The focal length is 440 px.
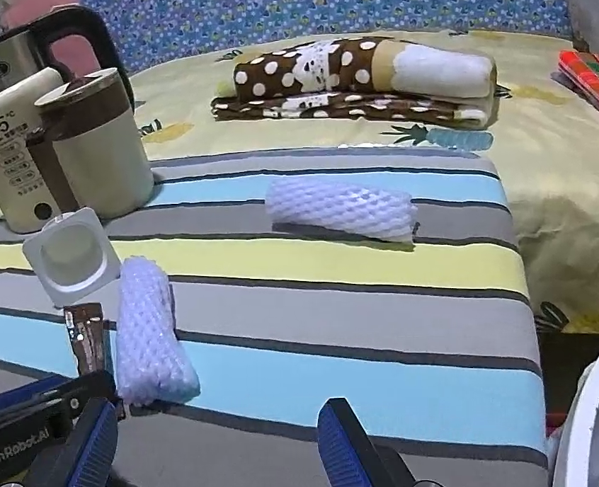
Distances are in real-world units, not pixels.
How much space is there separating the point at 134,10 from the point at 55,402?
1.57m

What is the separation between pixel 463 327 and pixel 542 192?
33.9 cm

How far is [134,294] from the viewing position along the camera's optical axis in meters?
0.25

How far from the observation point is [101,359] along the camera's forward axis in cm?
22.7

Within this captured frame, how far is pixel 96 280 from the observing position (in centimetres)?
30.8

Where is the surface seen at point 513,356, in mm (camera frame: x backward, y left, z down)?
(-208, -117, 55)

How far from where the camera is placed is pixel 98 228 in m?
0.30

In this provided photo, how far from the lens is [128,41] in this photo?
140.0cm

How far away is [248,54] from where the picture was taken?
1.24m

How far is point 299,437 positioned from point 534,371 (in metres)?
0.13

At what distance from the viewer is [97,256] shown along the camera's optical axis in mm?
309

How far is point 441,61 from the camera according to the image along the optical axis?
0.62 metres

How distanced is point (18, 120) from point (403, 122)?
1.816 feet

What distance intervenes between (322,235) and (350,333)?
0.10 meters

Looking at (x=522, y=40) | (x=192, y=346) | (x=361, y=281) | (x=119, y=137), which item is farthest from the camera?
(x=522, y=40)

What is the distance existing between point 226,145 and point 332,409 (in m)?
0.63

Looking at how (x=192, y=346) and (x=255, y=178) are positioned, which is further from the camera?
(x=255, y=178)

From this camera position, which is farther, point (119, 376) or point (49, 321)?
point (49, 321)

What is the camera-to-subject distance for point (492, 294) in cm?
24.6

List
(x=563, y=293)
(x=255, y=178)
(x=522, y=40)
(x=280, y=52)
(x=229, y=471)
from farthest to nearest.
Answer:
(x=522, y=40) > (x=280, y=52) > (x=563, y=293) > (x=255, y=178) > (x=229, y=471)

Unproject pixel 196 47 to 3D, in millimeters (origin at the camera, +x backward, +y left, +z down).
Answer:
(-1394, 327, -699)

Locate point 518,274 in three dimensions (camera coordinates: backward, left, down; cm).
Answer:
(-26.0, -14.5, 1.5)

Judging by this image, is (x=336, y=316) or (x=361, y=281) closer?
(x=336, y=316)
